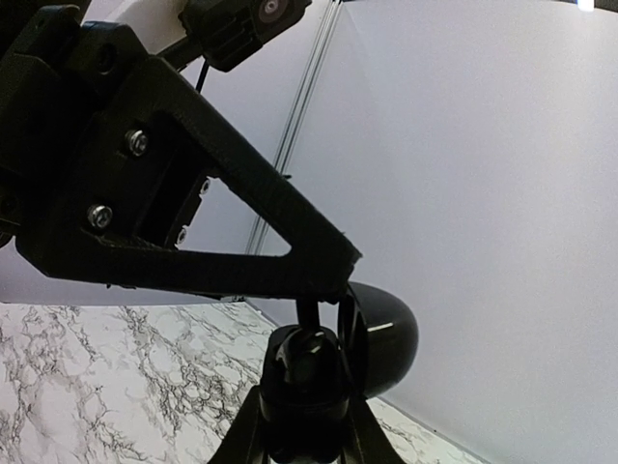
What distance separates the spot at (207, 244) from the camera?
=> 85.7 centimeters
Which is further into the scene, the spot at (481, 73) or the spot at (389, 344)?
=> the spot at (481, 73)
The spot at (336, 135) — depth?
=> 82.8 centimeters
Need depth of the spot at (342, 241) from the camera.
=> 8.4 centimeters
I need the actual distance from the spot at (342, 241) to the spot at (389, 344), not the on-screen one.
=> 2.9 centimeters
Could you work out the distance between the spot at (336, 135) and the spot at (481, 73)?
=> 39.2 centimeters
